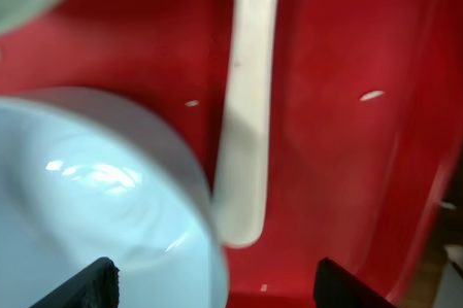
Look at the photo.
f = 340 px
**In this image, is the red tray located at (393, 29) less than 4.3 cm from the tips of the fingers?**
No.

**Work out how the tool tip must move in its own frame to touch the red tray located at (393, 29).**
Right 6.1 cm, up 6.2 cm, forward 4.9 cm.

